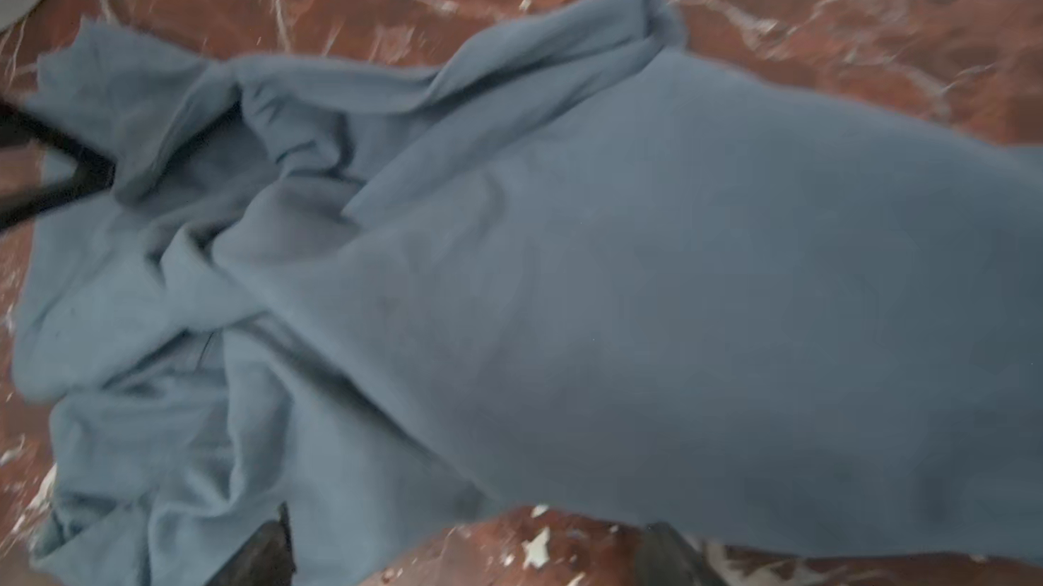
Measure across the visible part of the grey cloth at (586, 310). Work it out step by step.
Physical span ~ 19.7 cm
Edge pixels: (564, 8), (602, 516)
Span in the image = sqrt((602 - 564)**2 + (516 - 8)**2) = 509 px
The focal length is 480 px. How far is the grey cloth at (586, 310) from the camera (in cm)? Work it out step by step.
Depth = focal length * physical span / span in the image = 480 * 19.7 / 509 = 18.6 cm
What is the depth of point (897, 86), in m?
0.230
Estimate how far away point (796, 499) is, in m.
0.173
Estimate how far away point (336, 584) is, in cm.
17.7
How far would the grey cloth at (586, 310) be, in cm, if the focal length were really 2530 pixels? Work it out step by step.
Depth = focal length * physical span / span in the image = 2530 * 19.7 / 509 = 97.9 cm
